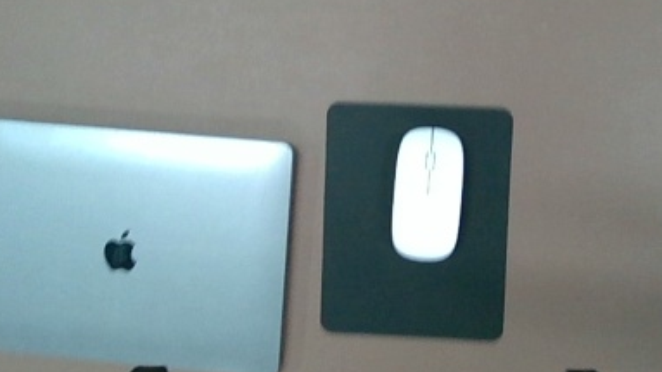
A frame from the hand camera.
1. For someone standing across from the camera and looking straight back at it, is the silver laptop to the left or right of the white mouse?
right
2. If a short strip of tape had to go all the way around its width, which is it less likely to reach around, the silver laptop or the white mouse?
the silver laptop
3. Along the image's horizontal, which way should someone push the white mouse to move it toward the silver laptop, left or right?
left
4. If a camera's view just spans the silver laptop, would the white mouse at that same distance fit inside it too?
yes
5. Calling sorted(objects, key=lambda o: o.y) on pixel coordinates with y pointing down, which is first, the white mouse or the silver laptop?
the white mouse
